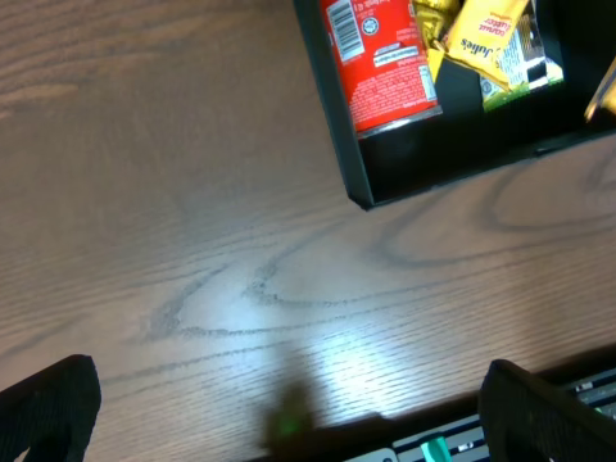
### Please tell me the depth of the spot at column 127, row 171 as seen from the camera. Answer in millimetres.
Maybe 345 millimetres.

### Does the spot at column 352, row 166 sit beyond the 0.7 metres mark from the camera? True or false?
False

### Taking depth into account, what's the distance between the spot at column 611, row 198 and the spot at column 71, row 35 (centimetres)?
I get 47 centimetres.

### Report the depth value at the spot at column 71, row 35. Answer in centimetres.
Its depth is about 32 centimetres.

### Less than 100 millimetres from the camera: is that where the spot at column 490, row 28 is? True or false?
False

